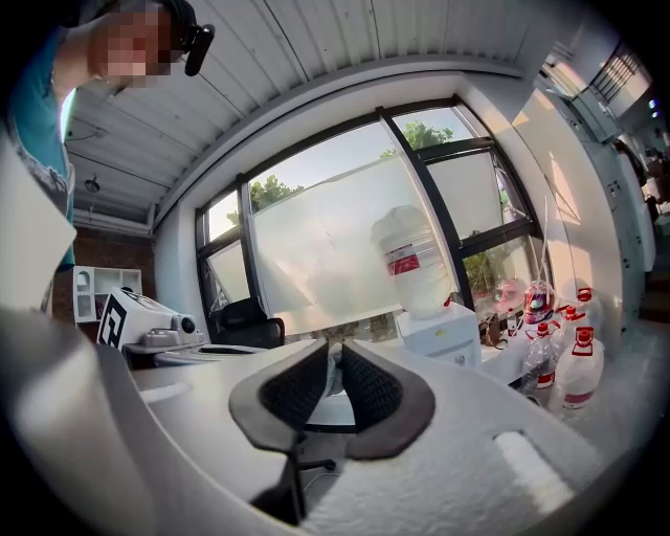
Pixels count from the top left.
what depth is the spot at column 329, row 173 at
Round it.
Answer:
The spot at column 329, row 173 sits about 1.3 m away.
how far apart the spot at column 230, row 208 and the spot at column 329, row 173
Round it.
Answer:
approx 1.2 m
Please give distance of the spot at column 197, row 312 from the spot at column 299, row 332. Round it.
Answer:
1.3 m or so.
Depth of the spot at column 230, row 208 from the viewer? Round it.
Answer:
I'd say 1.6 m.
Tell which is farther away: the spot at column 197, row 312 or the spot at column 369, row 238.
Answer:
I think the spot at column 197, row 312.
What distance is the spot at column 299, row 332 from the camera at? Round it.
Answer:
It's 1.3 m away.
